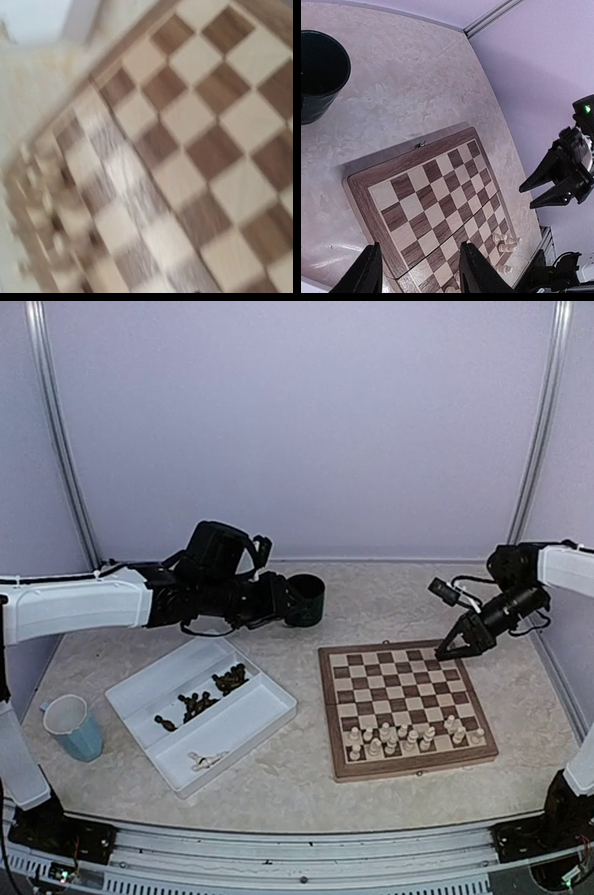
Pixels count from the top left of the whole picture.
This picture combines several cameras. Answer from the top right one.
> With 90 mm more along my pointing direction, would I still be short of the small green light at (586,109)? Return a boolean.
True
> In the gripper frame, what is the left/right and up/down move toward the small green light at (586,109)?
Right: 269 mm, up: 24 mm.
